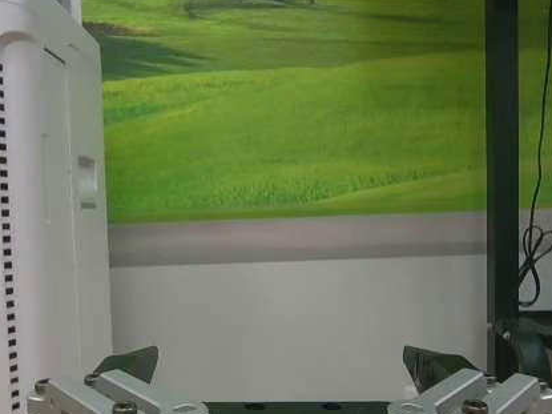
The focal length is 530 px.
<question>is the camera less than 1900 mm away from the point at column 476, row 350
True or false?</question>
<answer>True.</answer>
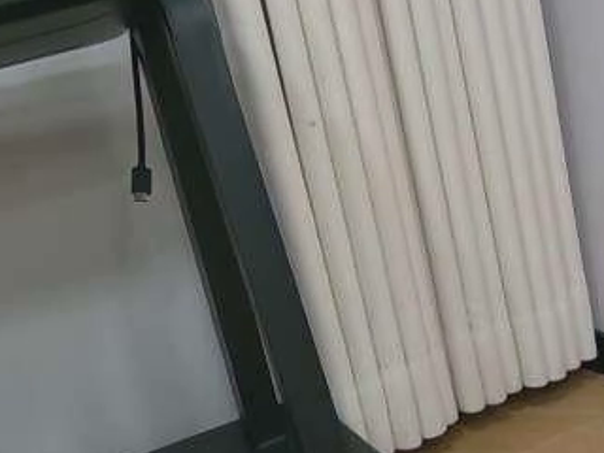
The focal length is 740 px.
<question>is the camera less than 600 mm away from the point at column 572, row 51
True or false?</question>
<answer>False.</answer>
